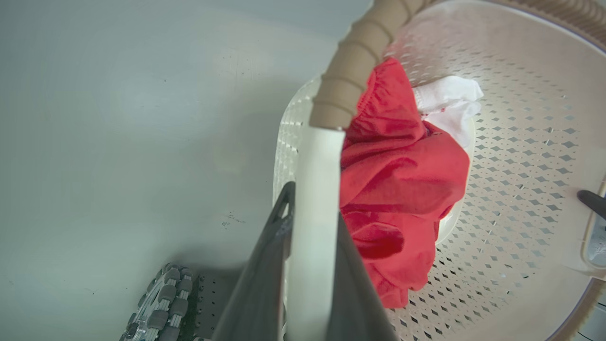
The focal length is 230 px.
[request] What is the distance between the camera and the spot at (461, 226)? Reply in plain English.
[reply] The depth of the spot at (461, 226) is 280 millimeters.
[request] What is the distance between the camera and the spot at (478, 204)? Reply in plain English.
[reply] The depth of the spot at (478, 204) is 270 millimeters.
[request] What is the distance between the camera and the spot at (477, 239)? Reply in plain English.
[reply] The depth of the spot at (477, 239) is 268 millimeters.
[request] What is the distance between the camera and the spot at (478, 239)? Reply in plain English.
[reply] The depth of the spot at (478, 239) is 268 millimeters.
[request] Report the point-to-point distance between the spot at (477, 239) and the spot at (461, 226). Reply in plain English.
[reply] From the spot at (477, 239) to the spot at (461, 226) it is 22 millimeters.
[request] Any idea how far the spot at (478, 204) is from the spot at (478, 239)? Reply in plain English.
[reply] distance from the spot at (478, 204) to the spot at (478, 239) is roughly 41 millimeters
